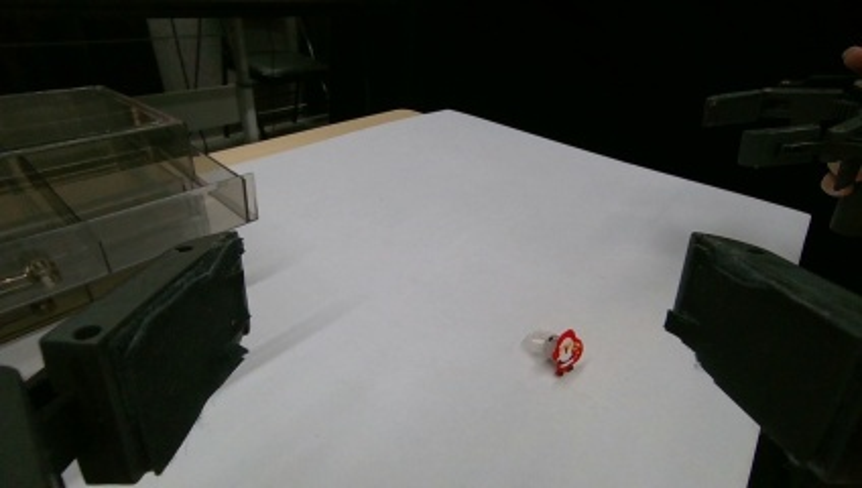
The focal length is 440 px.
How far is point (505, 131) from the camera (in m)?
0.672
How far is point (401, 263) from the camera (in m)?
0.349
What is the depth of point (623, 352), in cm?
28.4
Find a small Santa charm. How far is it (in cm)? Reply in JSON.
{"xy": [564, 346], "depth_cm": 25.9}
